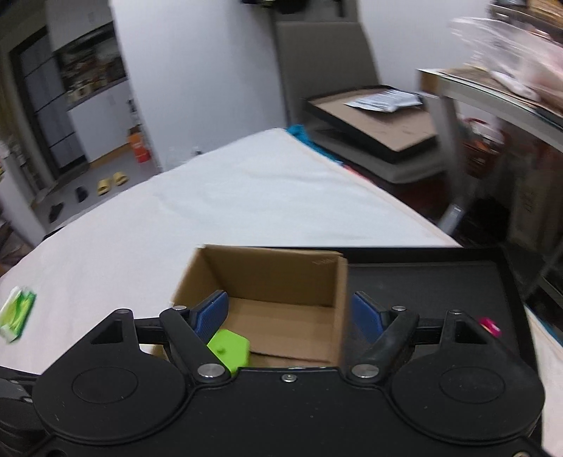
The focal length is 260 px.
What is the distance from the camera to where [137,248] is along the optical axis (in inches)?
16.66

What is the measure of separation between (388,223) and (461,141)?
0.732ft

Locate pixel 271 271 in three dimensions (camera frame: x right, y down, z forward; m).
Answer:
(-0.017, 0.040, 0.258)

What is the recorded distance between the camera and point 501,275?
0.867 feet

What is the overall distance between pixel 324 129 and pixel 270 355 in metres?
0.667

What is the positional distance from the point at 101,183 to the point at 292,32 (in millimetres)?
1732

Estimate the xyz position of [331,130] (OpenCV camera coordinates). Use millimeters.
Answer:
(127, -304, 740)

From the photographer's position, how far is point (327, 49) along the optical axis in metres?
0.707

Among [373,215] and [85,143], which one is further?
[85,143]

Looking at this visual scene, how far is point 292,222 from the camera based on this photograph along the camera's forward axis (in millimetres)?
414

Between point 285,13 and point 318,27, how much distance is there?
531mm

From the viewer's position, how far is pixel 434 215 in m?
0.700

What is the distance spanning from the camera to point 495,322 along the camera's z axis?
0.756ft

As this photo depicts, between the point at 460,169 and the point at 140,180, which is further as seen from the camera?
the point at 140,180

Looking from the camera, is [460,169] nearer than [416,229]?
No

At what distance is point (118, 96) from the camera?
71.74 inches

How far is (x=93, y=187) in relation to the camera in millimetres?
1705

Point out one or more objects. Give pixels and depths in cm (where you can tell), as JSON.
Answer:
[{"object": "green container", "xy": [231, 350], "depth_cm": 21.7}, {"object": "green packet", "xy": [16, 311]}, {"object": "box", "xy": [267, 292], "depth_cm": 28.3}]
